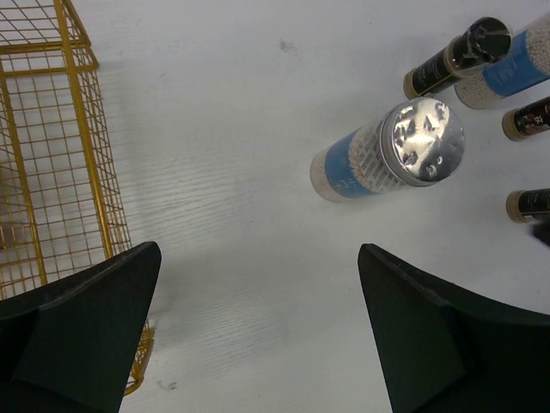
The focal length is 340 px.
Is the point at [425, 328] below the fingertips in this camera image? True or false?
True.

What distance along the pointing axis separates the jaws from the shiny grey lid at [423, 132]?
Close to 91 mm.

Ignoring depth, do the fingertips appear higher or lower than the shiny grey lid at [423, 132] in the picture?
In the picture, the fingertips appear lower than the shiny grey lid at [423, 132].

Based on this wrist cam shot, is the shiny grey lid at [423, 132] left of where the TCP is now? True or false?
false

